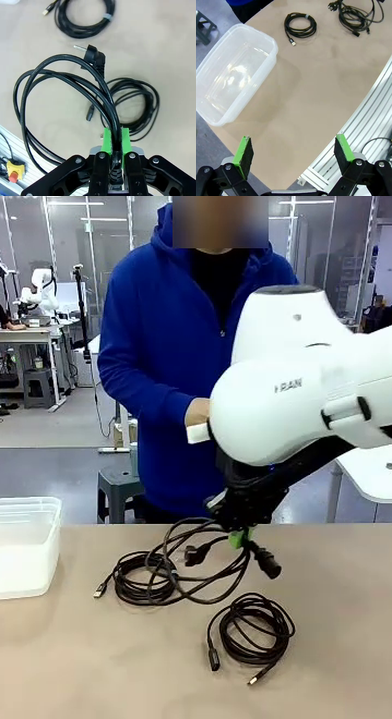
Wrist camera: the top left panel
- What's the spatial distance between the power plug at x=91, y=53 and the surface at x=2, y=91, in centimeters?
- 33.3 cm
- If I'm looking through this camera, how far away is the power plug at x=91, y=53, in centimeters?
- 14.7 cm
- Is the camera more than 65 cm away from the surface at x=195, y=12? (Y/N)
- N
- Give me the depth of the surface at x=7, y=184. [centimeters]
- 55.4 cm
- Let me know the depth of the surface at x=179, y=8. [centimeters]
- 27.8 cm
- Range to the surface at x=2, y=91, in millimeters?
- 353 mm
